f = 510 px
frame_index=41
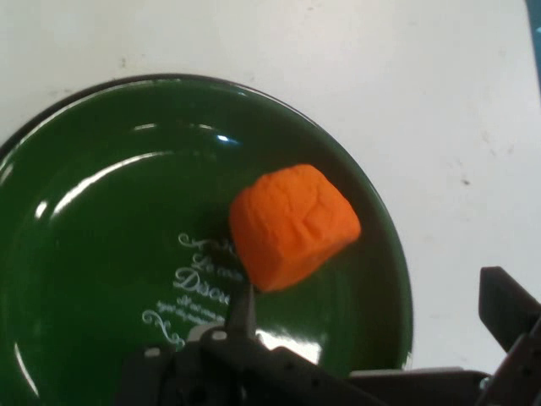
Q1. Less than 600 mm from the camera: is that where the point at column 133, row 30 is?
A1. Yes.

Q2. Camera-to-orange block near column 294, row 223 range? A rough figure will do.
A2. About 257 mm from the camera.

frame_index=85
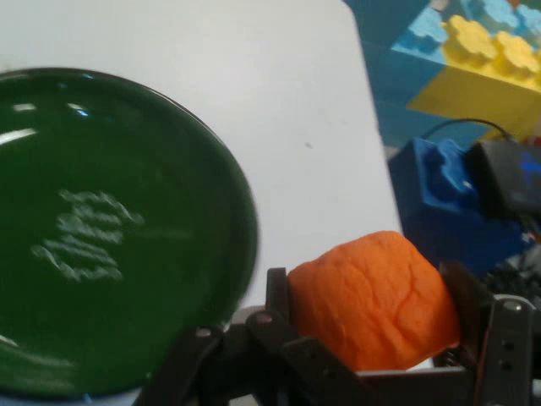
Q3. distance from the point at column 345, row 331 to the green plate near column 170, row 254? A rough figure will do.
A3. About 223 mm.

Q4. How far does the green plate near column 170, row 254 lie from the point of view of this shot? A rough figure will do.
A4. It's 352 mm away.

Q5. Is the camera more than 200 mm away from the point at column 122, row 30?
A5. Yes.

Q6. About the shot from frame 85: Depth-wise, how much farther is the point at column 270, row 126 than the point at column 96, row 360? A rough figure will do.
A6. Something like 165 mm.

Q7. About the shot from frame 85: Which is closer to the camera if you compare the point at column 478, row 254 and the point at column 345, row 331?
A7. That's the point at column 345, row 331.

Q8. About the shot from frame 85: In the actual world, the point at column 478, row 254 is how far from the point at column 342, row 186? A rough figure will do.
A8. Around 663 mm.

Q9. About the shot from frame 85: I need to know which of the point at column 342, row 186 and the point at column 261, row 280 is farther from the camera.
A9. The point at column 342, row 186, I'd say.

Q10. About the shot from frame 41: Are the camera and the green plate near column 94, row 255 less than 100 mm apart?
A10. No.

